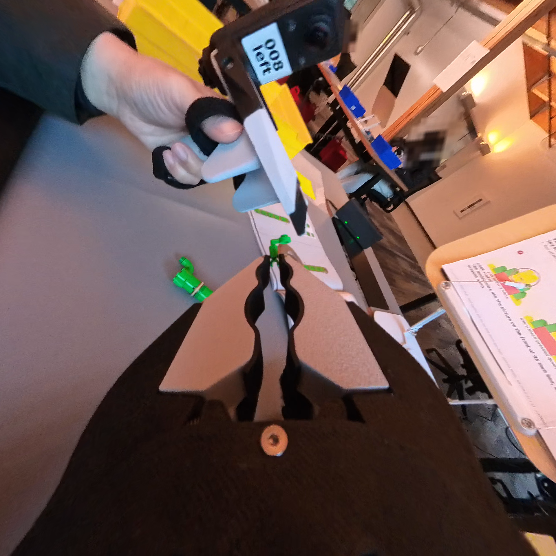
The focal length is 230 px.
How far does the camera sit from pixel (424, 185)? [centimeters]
The depth is 269.2 centimeters.
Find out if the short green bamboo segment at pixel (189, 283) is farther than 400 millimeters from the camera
No.
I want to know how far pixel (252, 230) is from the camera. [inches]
I'd say 13.8 inches.
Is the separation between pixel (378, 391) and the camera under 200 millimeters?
Yes.
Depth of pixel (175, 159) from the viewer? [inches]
It's 7.7 inches away.
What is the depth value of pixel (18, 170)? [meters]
Close to 0.188 meters.
